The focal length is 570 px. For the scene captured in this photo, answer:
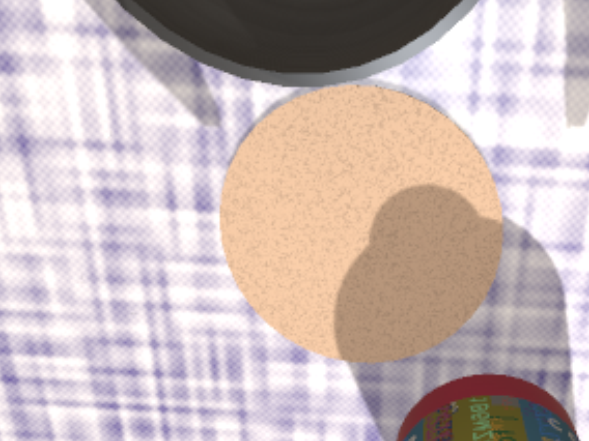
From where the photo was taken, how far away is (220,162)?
0.193 m

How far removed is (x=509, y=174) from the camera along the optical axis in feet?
0.562

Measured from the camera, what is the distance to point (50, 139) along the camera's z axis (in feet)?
0.671

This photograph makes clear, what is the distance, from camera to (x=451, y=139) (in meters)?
0.170

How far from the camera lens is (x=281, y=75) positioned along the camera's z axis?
152 millimetres

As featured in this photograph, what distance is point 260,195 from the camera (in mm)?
188

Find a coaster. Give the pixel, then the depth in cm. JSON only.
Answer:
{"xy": [361, 224], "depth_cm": 18.2}

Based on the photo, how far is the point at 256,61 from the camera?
156 millimetres
